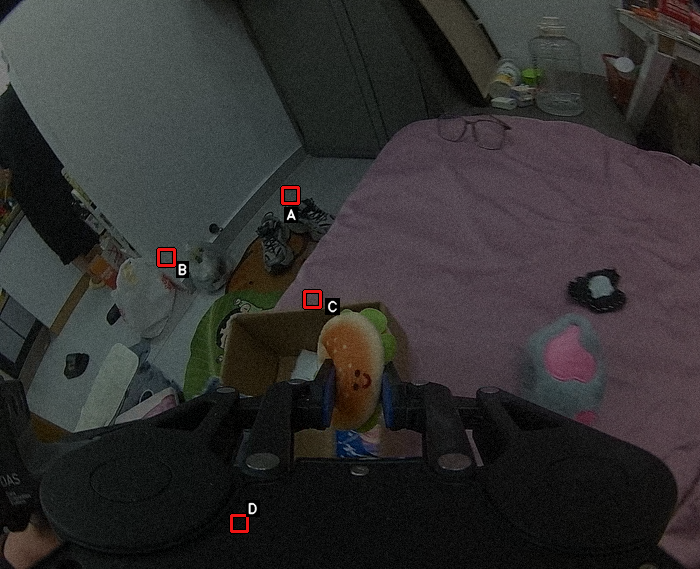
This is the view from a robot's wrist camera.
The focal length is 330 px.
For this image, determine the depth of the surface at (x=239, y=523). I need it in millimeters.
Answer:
Approx. 40 millimeters.
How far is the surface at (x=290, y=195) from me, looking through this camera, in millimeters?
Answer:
Approx. 1431 millimeters.
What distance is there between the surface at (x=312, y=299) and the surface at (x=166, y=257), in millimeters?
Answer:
Approx. 1044 millimeters.
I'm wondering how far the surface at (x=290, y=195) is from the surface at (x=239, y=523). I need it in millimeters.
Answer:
Approx. 1496 millimeters.
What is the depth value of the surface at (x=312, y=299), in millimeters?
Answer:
Approx. 404 millimeters.
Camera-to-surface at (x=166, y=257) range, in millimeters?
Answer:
Approx. 1148 millimeters.
